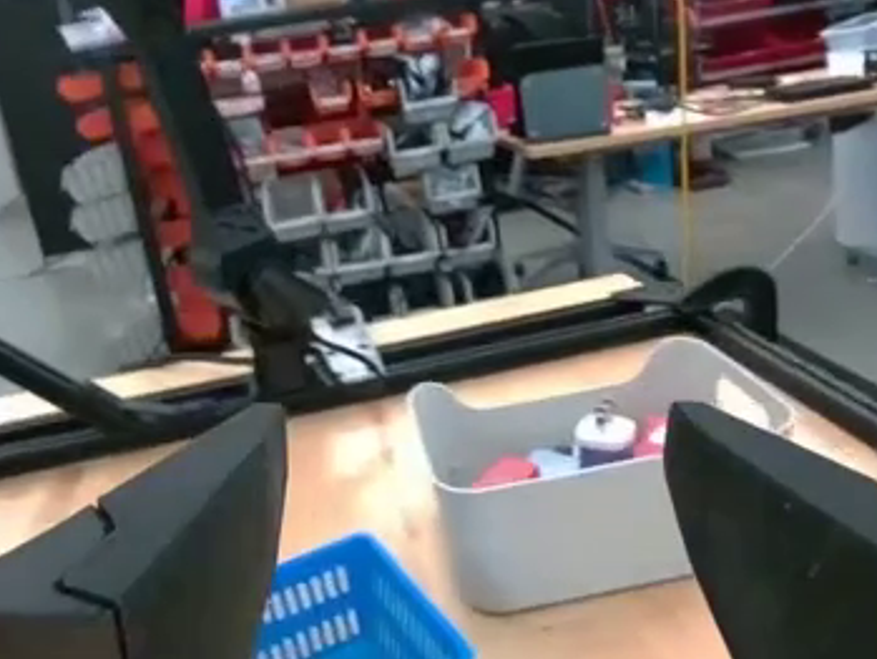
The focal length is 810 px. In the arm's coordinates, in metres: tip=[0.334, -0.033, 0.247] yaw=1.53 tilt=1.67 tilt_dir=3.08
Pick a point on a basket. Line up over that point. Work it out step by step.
Basket: at (350, 617)
Where the gripper would land: below the picture
Offset right in the picture ≈ -0.067 m
Offset up in the picture ≈ 0.258 m
Picture right, in the arm's axes = (cos(yaw), sin(yaw)) = (cos(1.53), sin(1.53)) = (0.041, 0.999)
Picture up, in the arm's axes = (-sin(yaw), cos(yaw)) = (-0.999, 0.041)
Move = offset right · picture right + offset up · picture up = -0.067 · (0.041, 0.999) + 0.258 · (-0.999, 0.041) = (-0.260, -0.056) m
Goal = tip + move = (0.334, -0.033) + (-0.260, -0.056) = (0.074, -0.089) m
Length of the move = √((-0.260)² + (-0.056)²) = 0.266 m
Lined up already (within 0.02 m)? 0.266 ≥ 0.02, so no
